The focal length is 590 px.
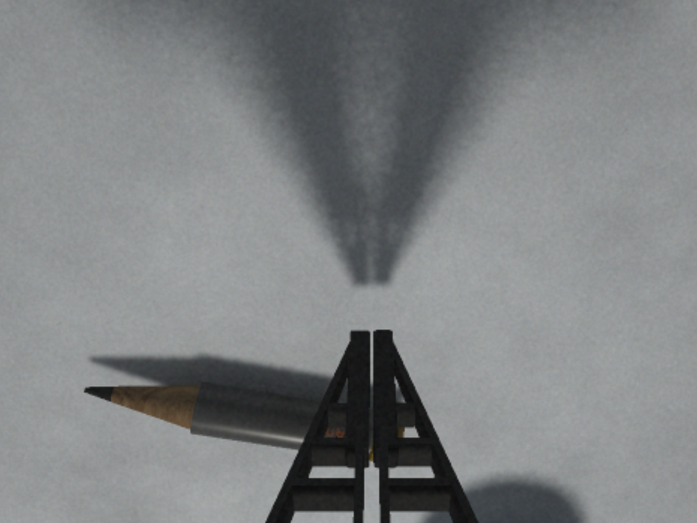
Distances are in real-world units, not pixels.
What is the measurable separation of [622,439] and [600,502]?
0.111 ft

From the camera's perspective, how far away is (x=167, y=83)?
0.492ft

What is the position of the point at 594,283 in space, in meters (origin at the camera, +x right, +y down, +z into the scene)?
(0.075, 0.007, 0.178)

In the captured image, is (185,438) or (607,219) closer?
(607,219)

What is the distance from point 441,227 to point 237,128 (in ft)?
0.204

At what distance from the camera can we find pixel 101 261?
17.5 cm

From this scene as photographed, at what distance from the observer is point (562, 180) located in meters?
0.161

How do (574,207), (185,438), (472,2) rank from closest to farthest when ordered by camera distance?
1. (472,2)
2. (574,207)
3. (185,438)

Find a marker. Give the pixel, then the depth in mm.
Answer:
(227, 412), 185 mm

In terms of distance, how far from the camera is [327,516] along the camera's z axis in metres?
0.230

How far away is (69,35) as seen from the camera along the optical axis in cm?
14.5

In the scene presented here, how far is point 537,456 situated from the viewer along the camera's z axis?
0.701 feet

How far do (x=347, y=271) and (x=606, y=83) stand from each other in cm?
8.7

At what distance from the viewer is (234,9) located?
5.57 inches

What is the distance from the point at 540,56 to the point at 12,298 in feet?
0.542

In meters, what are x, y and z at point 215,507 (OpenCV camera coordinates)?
(-0.051, 0.094, 0.228)

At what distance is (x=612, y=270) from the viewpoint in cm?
17.5
